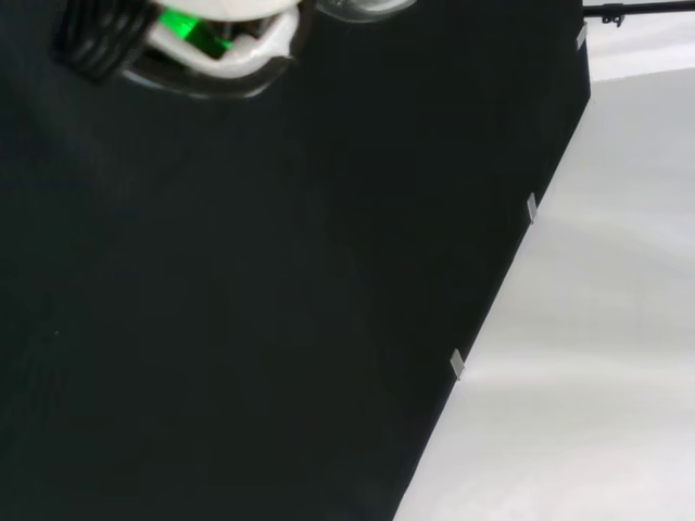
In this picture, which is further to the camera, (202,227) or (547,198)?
(547,198)

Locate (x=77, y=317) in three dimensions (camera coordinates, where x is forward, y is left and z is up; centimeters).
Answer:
(36.6, 14.9, -3.1)

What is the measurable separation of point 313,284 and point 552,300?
418mm

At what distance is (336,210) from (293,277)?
0.234ft

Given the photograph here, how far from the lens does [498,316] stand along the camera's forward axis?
0.854m

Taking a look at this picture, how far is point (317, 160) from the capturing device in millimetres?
514

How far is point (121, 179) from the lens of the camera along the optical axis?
0.372 meters

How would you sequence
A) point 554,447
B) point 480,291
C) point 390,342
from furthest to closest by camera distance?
point 480,291
point 554,447
point 390,342

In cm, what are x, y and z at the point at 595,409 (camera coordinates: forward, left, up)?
(73.0, -26.7, -16.2)

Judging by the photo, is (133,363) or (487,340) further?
(487,340)

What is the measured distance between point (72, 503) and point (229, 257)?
17.6cm

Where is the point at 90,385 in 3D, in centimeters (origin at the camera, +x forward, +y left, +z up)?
(38.1, 14.8, -7.1)

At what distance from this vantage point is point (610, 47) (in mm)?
1154

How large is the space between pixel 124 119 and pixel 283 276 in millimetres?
182

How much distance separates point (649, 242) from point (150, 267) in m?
0.675

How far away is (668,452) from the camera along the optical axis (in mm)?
679

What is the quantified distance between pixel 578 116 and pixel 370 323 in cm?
59.2

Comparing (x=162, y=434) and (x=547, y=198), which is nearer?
(x=162, y=434)

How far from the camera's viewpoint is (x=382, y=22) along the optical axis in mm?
552

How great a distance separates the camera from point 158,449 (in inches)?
17.02

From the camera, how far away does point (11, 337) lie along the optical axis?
1.104 feet

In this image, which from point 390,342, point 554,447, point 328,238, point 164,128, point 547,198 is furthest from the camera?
point 547,198

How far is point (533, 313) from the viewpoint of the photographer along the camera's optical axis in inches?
33.08
